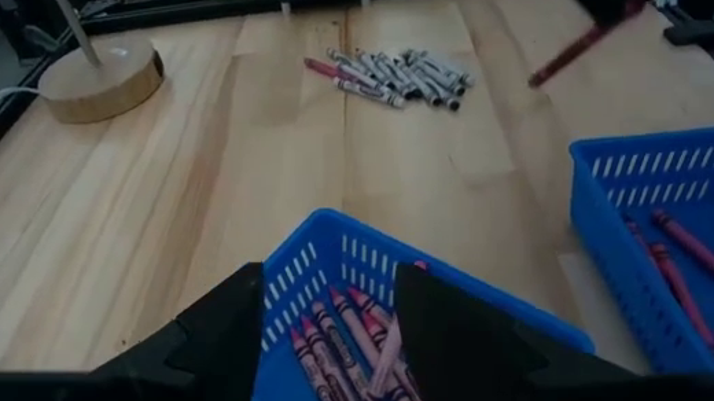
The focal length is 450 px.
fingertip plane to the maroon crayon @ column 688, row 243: 147 mm
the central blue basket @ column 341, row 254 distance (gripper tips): 165 mm
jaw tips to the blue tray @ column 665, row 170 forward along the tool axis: 175 mm
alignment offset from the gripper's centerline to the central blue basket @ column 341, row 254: 17 mm to the right, 65 mm down
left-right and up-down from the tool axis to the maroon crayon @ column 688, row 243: 227 mm to the right, 56 mm down
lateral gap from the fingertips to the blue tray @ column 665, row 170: 223 mm to the right
